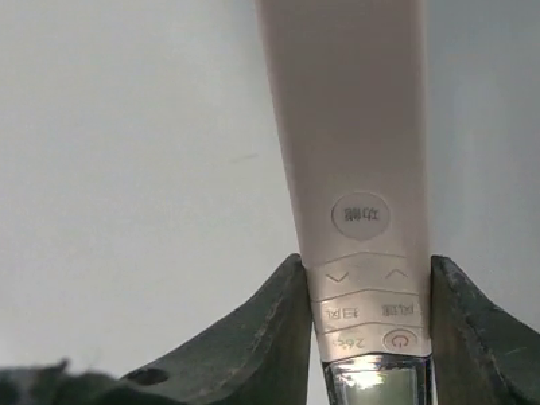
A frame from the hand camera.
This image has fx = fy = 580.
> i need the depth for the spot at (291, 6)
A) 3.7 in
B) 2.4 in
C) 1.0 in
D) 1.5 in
A)
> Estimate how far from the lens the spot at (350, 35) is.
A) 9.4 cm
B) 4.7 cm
A)
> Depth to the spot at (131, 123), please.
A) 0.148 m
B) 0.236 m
B)
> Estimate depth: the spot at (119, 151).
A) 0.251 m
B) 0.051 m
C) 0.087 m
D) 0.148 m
A)
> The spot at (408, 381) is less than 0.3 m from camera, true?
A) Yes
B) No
A)
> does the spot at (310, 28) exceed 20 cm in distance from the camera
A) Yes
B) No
B)
